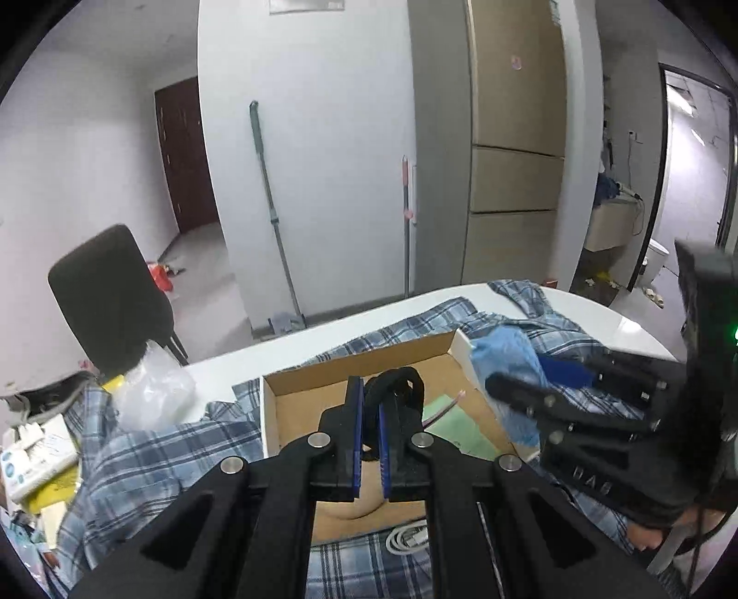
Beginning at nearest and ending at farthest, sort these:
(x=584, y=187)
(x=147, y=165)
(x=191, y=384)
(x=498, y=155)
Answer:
(x=191, y=384), (x=498, y=155), (x=584, y=187), (x=147, y=165)

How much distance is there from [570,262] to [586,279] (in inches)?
21.90

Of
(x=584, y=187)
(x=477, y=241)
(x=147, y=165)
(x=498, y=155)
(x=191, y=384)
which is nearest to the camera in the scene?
(x=191, y=384)

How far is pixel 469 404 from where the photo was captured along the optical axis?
0.967 feet

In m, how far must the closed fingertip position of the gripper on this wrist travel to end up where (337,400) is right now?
0.193

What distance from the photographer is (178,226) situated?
3.170 meters

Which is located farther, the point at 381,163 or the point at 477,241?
the point at 381,163

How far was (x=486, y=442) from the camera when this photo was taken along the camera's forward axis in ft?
0.828

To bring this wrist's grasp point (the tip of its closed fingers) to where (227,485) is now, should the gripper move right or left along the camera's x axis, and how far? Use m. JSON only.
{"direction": "left", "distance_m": 0.038}

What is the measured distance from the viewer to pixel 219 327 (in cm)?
164.9

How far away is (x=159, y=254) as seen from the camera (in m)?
2.574

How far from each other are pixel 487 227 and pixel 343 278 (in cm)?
77.8

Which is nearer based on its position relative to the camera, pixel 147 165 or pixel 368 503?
pixel 368 503

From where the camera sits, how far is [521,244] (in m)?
1.081

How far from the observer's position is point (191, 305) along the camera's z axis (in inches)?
73.62

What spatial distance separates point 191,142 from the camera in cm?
260.0

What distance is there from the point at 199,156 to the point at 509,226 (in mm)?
3627

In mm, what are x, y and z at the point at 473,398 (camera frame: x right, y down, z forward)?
(121, 101, 300)

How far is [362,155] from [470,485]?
1.325m

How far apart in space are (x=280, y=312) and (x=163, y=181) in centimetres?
303.2

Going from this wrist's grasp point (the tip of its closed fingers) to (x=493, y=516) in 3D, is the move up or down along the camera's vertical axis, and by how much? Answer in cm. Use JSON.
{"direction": "down", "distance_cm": 2.1}

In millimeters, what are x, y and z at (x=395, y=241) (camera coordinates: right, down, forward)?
(144, -365, 1456)

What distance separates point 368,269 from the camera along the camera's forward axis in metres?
1.495

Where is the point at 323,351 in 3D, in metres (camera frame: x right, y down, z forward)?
(-0.063, 0.056, 0.389)

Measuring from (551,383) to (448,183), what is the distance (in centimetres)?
105.4

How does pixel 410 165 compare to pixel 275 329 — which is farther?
pixel 275 329

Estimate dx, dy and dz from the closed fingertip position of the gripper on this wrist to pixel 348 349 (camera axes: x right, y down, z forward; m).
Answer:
(-0.027, 0.016, 0.250)
